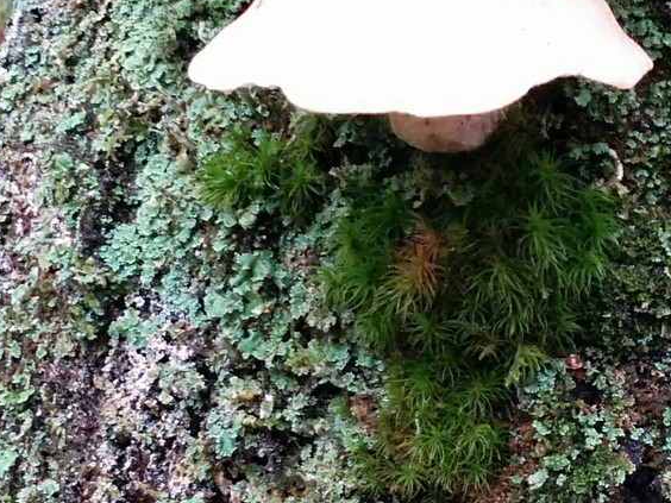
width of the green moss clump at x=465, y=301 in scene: 63 mm.
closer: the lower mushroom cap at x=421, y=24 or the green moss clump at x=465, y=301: The lower mushroom cap.
